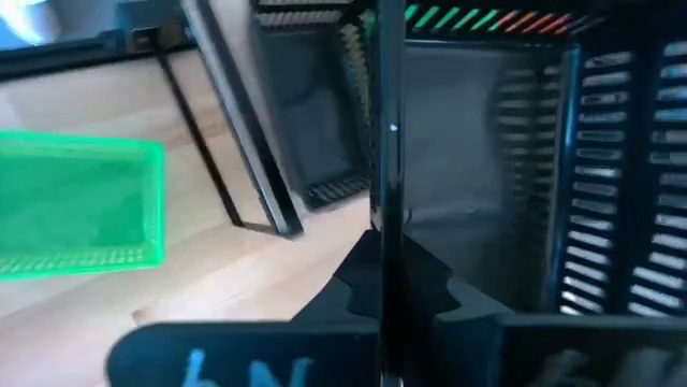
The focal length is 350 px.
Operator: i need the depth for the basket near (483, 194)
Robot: 19.1 centimetres.
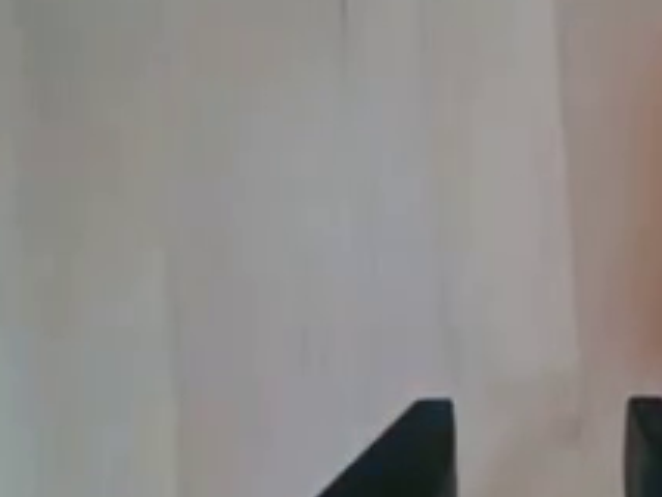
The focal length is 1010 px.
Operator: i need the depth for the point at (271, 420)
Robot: 34.5 centimetres.
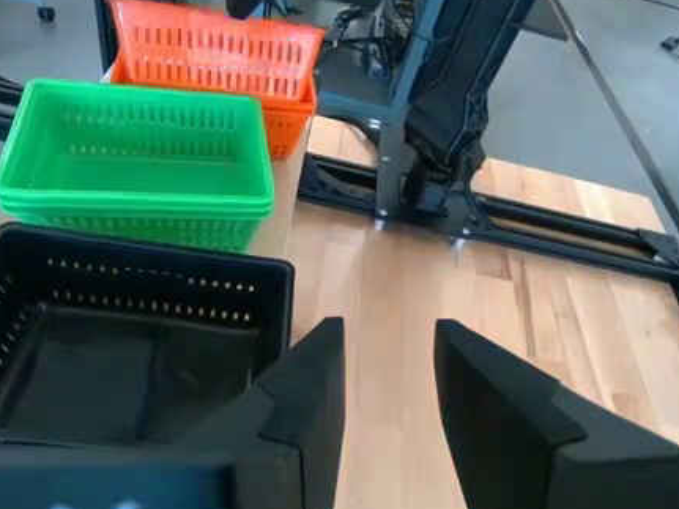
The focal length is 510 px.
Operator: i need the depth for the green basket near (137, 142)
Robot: 37.3 centimetres.
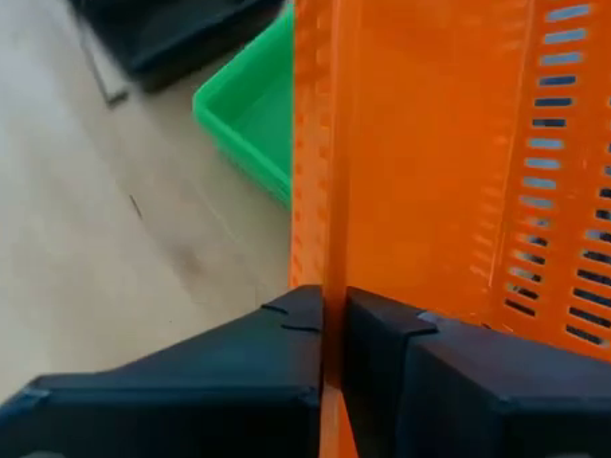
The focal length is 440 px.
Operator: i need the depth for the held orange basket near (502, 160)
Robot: 22.0 centimetres.
